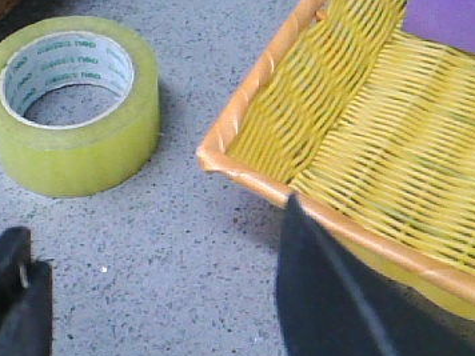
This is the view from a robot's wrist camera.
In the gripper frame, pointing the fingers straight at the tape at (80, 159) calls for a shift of 4 cm left and 9 cm down.
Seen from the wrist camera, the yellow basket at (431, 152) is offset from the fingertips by 16 cm right.
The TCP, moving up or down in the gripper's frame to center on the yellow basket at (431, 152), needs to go 10 cm down.
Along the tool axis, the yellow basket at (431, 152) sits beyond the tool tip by 26 cm.
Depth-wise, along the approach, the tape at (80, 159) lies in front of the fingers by 23 cm.
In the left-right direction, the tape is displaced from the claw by 4 cm left.
